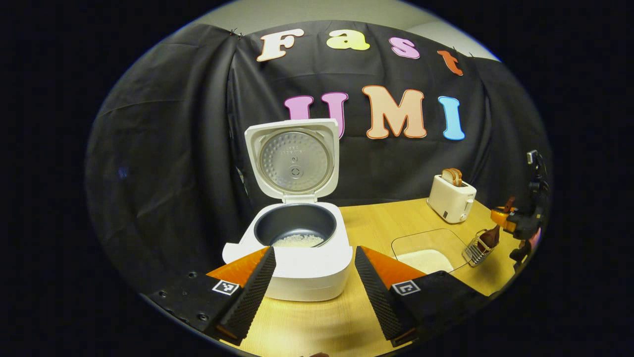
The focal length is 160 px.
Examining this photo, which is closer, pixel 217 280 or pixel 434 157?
pixel 217 280

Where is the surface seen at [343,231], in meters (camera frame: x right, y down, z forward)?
(0.055, 0.116, 0.307)

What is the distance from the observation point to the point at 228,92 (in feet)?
1.851

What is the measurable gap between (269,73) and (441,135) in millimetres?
950

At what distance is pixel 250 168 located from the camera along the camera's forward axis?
2.356ft

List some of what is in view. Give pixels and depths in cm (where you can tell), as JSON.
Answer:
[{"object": "rice tray", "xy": [421, 248], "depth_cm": 35.0}, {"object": "holder", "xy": [476, 249]}, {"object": "open rice cooker", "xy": [297, 248]}]

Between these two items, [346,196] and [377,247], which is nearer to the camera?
[377,247]

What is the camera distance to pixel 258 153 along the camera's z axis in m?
0.365

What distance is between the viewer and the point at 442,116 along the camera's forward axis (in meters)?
0.556

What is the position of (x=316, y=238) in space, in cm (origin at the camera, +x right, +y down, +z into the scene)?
(-0.2, 18.2, 42.1)

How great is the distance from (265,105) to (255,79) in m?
0.198

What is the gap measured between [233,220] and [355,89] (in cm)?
89.9

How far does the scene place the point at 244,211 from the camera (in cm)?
75.3

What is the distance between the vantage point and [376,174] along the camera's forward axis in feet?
2.412

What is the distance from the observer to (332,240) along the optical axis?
28.8 centimetres

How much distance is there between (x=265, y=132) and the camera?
33.4 centimetres

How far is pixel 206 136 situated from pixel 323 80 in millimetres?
586

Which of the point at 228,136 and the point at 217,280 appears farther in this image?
the point at 228,136
